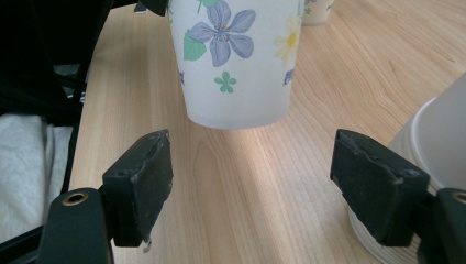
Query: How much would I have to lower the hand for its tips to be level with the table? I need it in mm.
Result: 94
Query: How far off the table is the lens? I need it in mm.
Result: 190
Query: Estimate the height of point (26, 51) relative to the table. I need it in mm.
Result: 27
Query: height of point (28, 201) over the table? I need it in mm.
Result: 19
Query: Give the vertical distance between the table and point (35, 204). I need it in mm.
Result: 17
